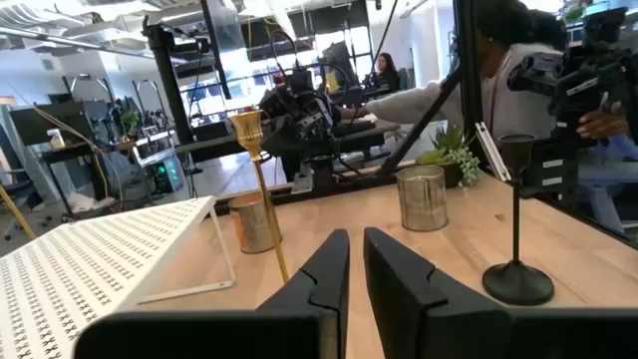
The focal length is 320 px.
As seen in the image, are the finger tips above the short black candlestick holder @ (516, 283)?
yes

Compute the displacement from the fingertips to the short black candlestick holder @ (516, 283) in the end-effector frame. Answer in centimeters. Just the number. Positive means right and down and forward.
+20.5, +17.0, +19.9

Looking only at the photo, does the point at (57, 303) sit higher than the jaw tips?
no

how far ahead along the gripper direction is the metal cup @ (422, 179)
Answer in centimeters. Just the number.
37.4

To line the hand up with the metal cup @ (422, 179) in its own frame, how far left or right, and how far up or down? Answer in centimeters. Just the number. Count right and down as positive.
+14.3, +10.9

